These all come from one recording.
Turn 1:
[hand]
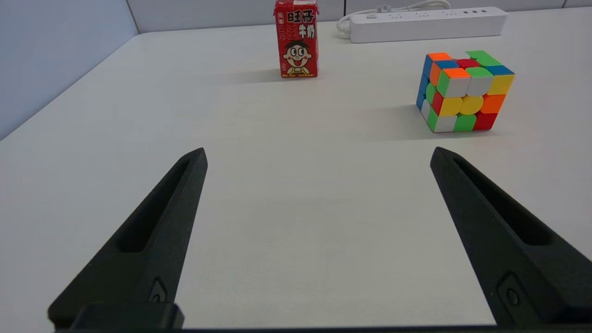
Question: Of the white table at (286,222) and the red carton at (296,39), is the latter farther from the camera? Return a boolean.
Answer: True

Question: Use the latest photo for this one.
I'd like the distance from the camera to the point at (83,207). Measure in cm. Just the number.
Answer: 23.8

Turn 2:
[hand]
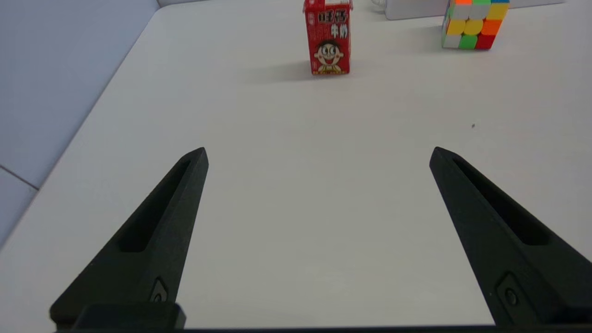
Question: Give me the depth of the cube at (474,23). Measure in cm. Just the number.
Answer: 34.8

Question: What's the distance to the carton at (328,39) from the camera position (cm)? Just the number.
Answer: 33.9

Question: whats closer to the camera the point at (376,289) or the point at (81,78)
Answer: point at (376,289)

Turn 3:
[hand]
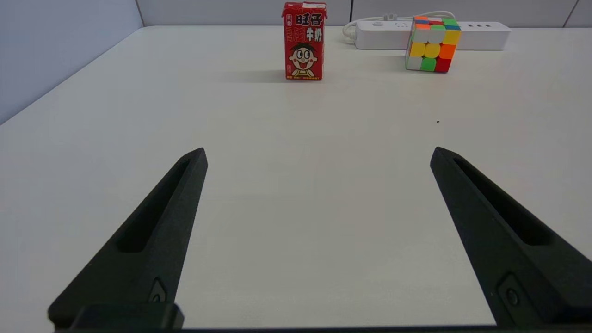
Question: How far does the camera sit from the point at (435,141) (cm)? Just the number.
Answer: 28.9

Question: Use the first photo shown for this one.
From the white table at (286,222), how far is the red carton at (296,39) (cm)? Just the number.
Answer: 24.3

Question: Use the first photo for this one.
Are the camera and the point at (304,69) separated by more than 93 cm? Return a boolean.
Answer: False

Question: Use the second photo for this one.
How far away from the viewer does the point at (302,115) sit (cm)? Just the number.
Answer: 34.3

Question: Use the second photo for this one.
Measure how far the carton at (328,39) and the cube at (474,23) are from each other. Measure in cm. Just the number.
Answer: 17.4

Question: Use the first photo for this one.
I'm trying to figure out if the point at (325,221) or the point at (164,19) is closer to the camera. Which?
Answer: point at (325,221)

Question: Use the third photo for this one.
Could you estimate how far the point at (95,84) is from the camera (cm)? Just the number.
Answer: 39.0

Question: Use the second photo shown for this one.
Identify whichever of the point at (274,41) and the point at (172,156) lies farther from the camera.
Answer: point at (274,41)

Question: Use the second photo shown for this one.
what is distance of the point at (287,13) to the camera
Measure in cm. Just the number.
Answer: 48.4

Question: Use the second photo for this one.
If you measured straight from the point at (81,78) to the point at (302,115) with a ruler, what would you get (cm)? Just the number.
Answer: 29.9

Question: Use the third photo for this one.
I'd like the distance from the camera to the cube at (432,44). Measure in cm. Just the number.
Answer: 39.1

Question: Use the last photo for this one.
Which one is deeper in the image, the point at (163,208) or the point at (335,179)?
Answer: point at (335,179)

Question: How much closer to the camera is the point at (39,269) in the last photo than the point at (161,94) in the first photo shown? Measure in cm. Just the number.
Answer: 19.1

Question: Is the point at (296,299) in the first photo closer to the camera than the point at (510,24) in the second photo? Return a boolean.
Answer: True

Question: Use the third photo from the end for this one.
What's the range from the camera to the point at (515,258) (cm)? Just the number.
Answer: 7.4

